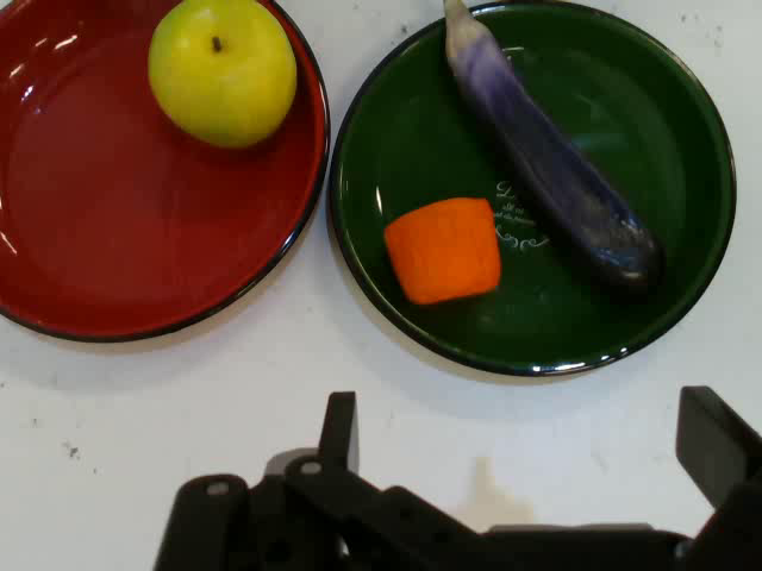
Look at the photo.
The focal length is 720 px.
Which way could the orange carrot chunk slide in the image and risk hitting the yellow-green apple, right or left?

Left.

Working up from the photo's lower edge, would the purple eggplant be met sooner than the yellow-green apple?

Yes.

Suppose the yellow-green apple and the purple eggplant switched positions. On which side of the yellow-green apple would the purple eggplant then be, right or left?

Left.

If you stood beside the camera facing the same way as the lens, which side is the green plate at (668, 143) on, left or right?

Right.

